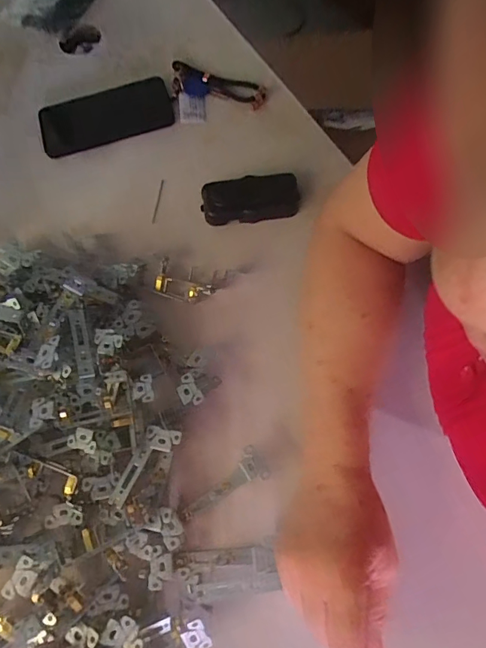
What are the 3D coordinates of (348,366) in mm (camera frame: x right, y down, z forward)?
(91, 37, 374)

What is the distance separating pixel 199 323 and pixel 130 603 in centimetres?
25.2

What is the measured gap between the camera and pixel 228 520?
394mm

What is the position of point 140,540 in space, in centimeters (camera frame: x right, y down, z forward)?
(-8.6, 18.2, 36.8)

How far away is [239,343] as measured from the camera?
448 mm

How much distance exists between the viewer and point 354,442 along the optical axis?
1.170 ft

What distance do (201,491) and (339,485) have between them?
0.131 m

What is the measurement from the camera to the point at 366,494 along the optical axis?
338mm

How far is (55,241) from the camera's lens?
51.7 centimetres

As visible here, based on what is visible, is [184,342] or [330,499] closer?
[330,499]

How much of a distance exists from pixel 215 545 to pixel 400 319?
0.263 meters

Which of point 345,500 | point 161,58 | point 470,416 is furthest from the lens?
point 161,58

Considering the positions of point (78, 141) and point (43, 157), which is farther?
point (78, 141)

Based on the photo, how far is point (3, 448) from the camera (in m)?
0.390

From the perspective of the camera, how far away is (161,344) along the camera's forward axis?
437mm

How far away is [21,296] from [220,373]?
226 millimetres

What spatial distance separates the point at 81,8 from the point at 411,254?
596 mm

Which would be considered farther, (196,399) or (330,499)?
(196,399)

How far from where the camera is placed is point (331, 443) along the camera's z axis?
365 mm

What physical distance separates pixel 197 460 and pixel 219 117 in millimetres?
416

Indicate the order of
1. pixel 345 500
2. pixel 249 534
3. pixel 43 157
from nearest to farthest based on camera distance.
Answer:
pixel 345 500 → pixel 249 534 → pixel 43 157

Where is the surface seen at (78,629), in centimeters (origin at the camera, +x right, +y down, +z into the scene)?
(-13.0, 24.2, 34.6)

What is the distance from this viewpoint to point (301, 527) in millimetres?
339
